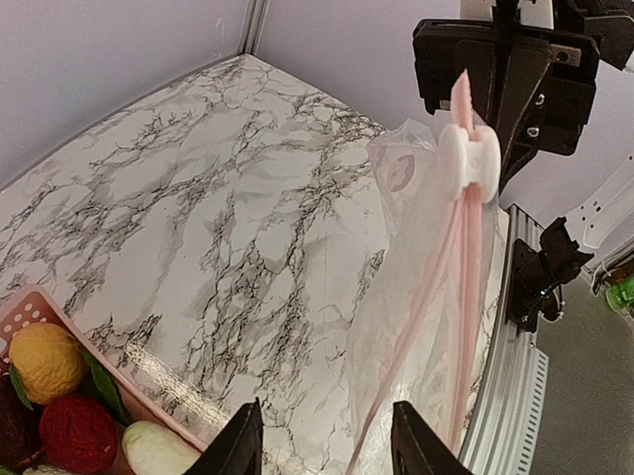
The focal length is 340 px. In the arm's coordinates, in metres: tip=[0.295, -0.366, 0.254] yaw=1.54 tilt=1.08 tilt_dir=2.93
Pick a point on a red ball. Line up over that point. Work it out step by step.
Red ball: at (77, 430)
Where the gripper would land: (249, 438)
Error right in the image ≈ -0.143 m
Error up in the image ≈ -0.020 m (measured in the arm's xy plane; from this camera angle, the point appears above the landing spot)
Image right, in the arm's axes = (cos(yaw), sin(yaw)) = (cos(1.54), sin(1.54)) = (0.031, 1.000)
Image up, in the arm's axes = (-sin(yaw), cos(yaw)) = (-1.000, 0.031)
Move = error right × image right + error up × image up = -0.143 × (0.031, 1.000) + (-0.020) × (-1.000, 0.031) = (0.016, -0.144) m
Goal = tip + move = (0.295, -0.366) + (0.016, -0.144) = (0.311, -0.510) m
Length of the move = √(0.016² + (-0.144)²) = 0.145 m
Already lined up (within 0.02 m)? 0.145 ≥ 0.02, so no
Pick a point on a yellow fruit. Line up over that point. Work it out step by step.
Yellow fruit: at (45, 353)
Where the gripper would land: (249, 438)
Error right in the image ≈ -0.186 m
Error up in the image ≈ 0.034 m
Image right, in the arm's axes = (cos(yaw), sin(yaw)) = (cos(1.54), sin(1.54)) = (0.031, 1.000)
Image up, in the arm's axes = (-sin(yaw), cos(yaw)) = (-1.000, 0.031)
Move = error right × image right + error up × image up = -0.186 × (0.031, 1.000) + 0.034 × (-1.000, 0.031) = (-0.040, -0.185) m
Goal = tip + move = (0.295, -0.366) + (-0.040, -0.185) = (0.255, -0.551) m
Length of the move = √((-0.040)² + (-0.185)²) = 0.189 m
Already lined up (within 0.02 m)? 0.189 ≥ 0.02, so no
